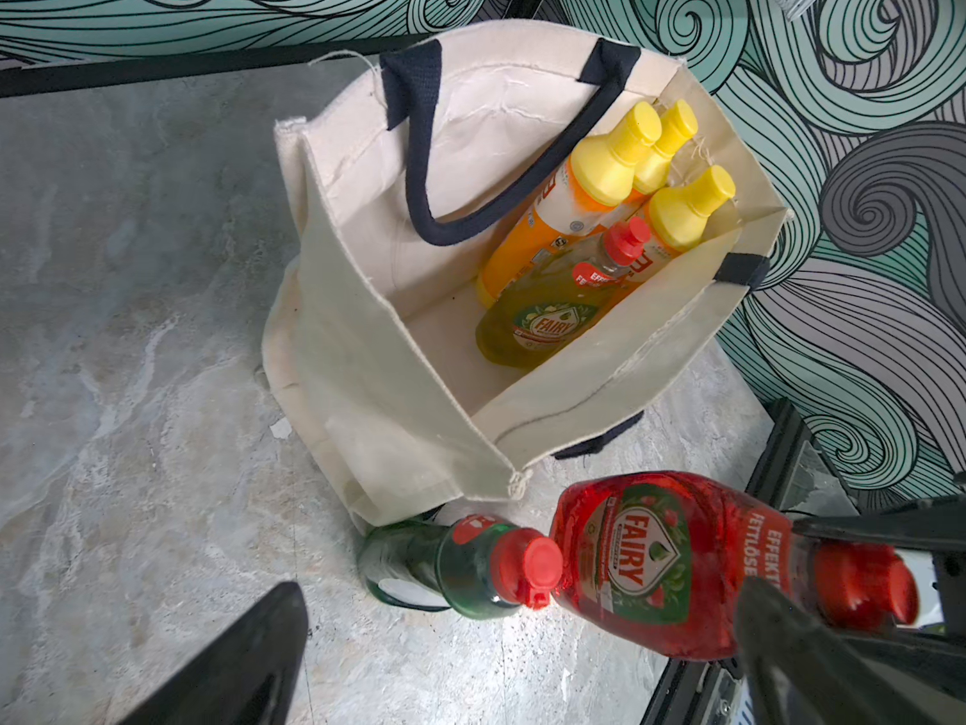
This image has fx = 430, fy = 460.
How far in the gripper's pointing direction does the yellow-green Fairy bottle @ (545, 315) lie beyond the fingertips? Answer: 290 millimeters.
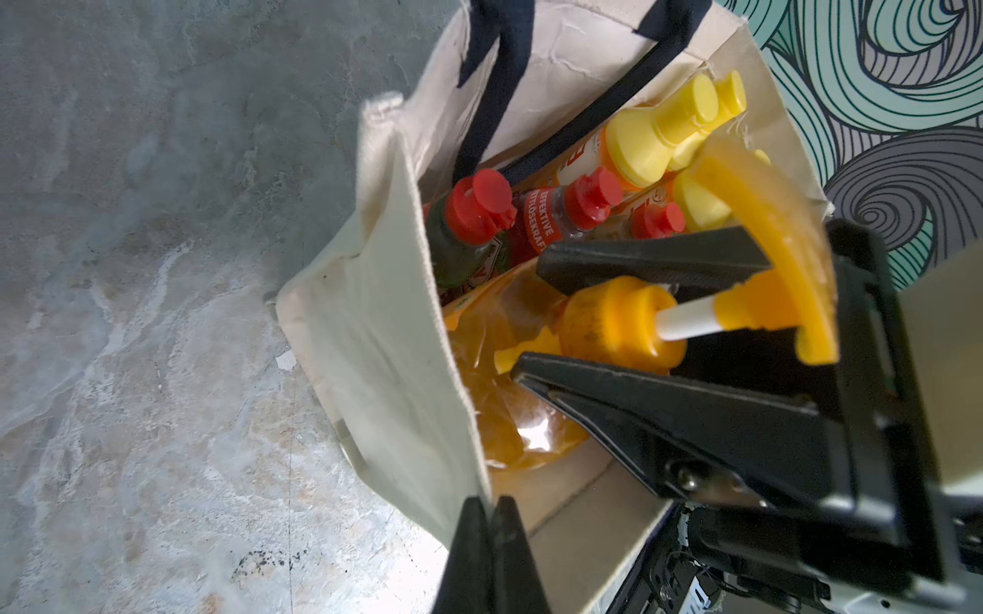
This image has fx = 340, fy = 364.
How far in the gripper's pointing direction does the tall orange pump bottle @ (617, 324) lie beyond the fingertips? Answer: 33 millimeters.
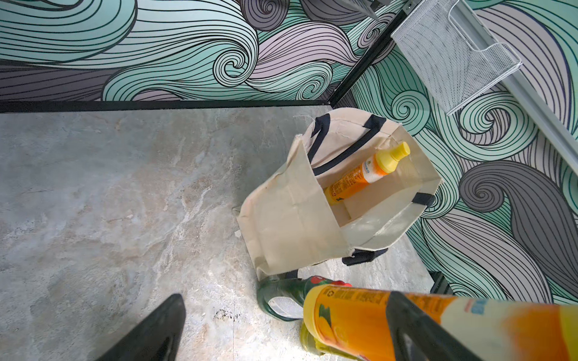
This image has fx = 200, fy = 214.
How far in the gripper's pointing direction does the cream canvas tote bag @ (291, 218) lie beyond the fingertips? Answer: 170 millimeters.
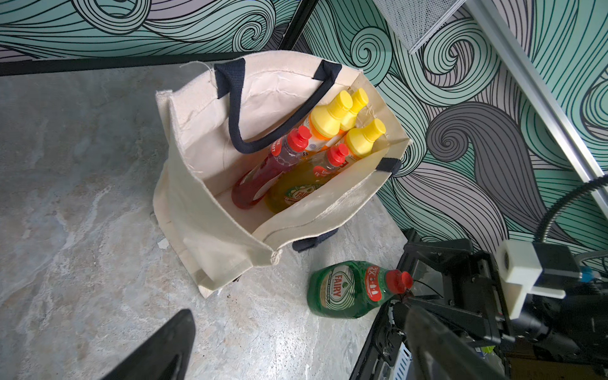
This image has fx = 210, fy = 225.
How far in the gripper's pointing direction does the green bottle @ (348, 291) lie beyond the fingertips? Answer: 187 millimeters.
